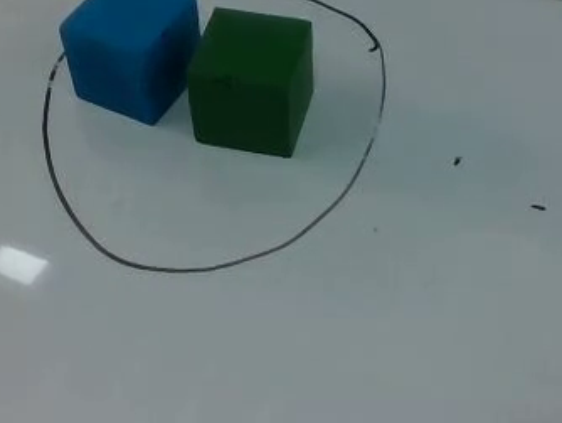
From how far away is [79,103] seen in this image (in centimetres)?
53.1

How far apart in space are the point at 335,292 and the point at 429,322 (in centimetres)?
4.3

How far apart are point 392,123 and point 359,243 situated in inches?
3.10

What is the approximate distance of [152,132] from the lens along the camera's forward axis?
516mm

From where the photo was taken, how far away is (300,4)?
578mm

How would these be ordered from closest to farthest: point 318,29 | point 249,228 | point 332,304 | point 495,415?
1. point 495,415
2. point 332,304
3. point 249,228
4. point 318,29

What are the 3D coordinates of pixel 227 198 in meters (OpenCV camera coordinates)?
(-0.025, -0.006, 0.486)

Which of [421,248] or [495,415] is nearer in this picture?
[495,415]

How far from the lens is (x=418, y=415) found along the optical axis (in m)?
0.41

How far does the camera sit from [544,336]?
43.3 cm

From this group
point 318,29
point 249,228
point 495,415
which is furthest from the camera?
point 318,29

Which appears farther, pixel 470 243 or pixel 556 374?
pixel 470 243

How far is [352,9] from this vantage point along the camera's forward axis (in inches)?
22.59

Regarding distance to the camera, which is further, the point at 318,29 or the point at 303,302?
the point at 318,29

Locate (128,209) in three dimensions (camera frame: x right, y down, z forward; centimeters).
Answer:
(-7.2, -0.1, 48.4)

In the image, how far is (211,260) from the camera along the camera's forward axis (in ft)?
1.52

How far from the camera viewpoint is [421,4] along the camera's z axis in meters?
0.57

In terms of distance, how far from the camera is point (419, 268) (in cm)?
45.6

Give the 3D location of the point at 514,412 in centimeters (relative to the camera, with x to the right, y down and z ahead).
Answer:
(9.2, 7.9, 41.0)

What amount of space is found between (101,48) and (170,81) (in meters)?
0.04

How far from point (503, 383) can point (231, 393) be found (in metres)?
0.11

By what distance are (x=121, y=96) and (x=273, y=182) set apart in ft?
0.29

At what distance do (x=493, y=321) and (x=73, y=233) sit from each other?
194 millimetres
